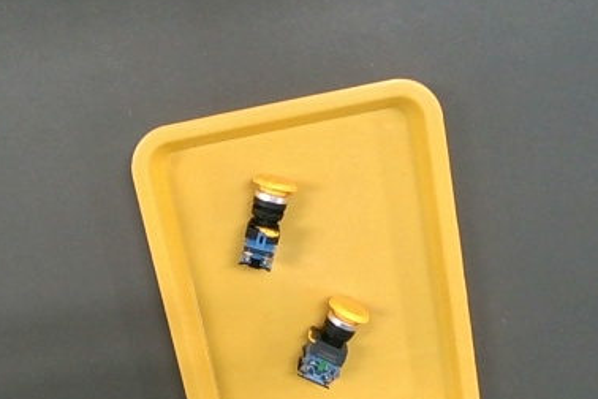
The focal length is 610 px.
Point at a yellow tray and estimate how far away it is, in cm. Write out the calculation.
Position in the image: (369, 230)
Opposite edges: (163, 301), (461, 254)
Size in pixels = √((461 − 163)² + (301 − 254)²) = 302 px
True size ≈ 26.6 cm
Distance from the camera = focal length × true size ÷ size in pixels = 610 × 26.6 ÷ 302 = 53.7 cm
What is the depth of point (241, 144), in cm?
54.1
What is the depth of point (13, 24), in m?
0.534
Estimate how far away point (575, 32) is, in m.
0.504
